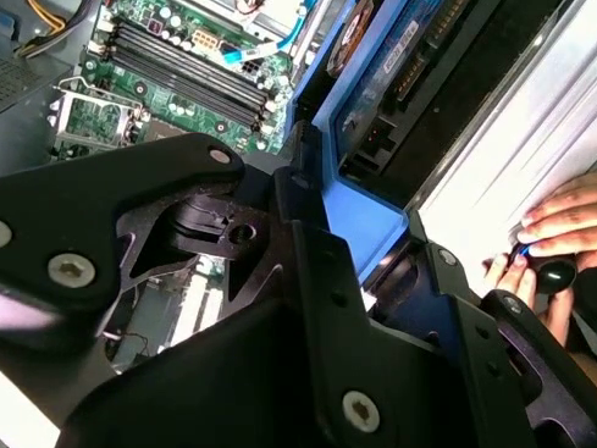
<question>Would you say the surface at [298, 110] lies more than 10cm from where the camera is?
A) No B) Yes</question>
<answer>B</answer>
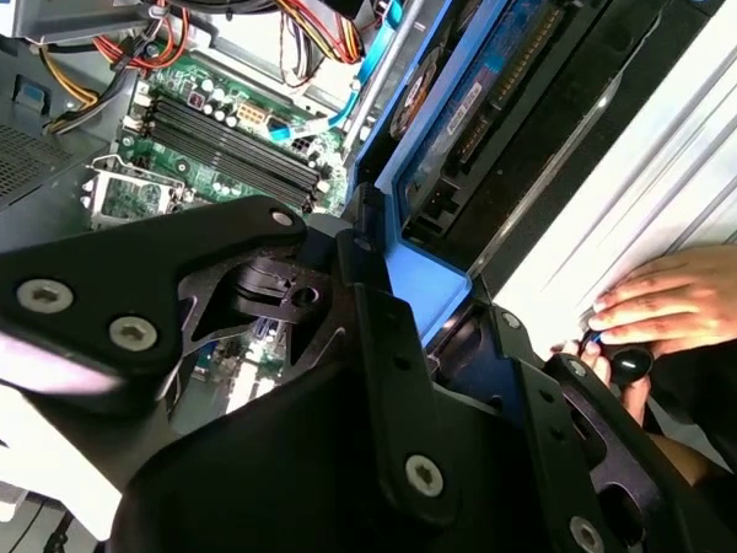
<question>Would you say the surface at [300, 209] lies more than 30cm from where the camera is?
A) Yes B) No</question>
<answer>A</answer>
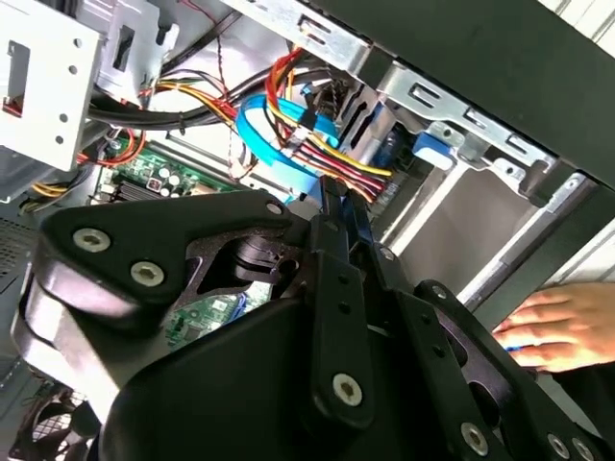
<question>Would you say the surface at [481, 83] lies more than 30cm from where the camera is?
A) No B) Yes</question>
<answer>A</answer>
